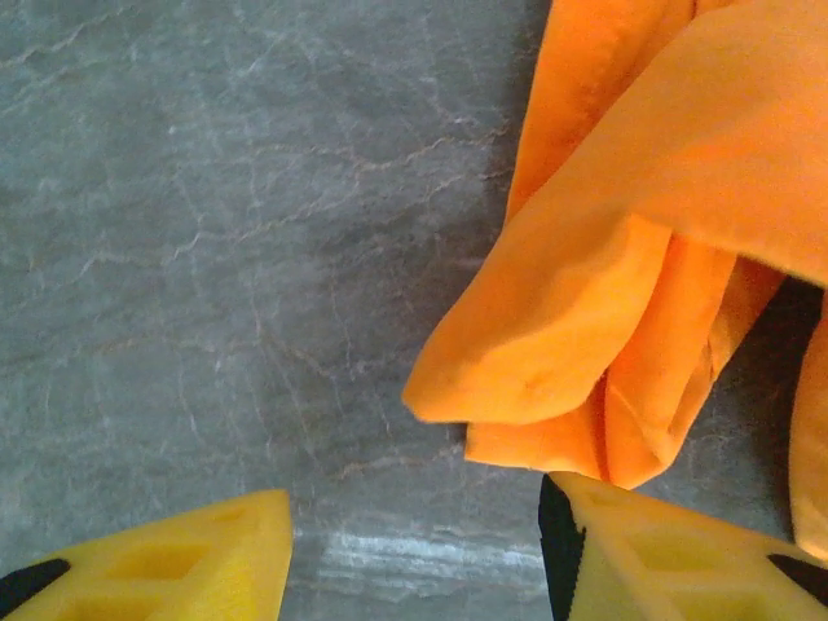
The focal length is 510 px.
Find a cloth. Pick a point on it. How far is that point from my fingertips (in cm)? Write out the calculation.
Where the fingertips would meet: at (414, 500), depth ≈ 9.4 cm
Cloth: at (567, 359), depth ≈ 9.9 cm
Ahead = object depth − fingertip depth = 9.9 − 9.4 = 0.5 cm
Right of the fingertips ≈ 3.0 cm
Down from the fingertips ≈ -2.6 cm
Distance = √(ahead² + right² + down²) = √(0.5² + 3.0² + (-2.6)²) = 4.0 cm
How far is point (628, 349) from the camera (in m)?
0.116
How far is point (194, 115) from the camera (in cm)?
12.9
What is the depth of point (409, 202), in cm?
13.7
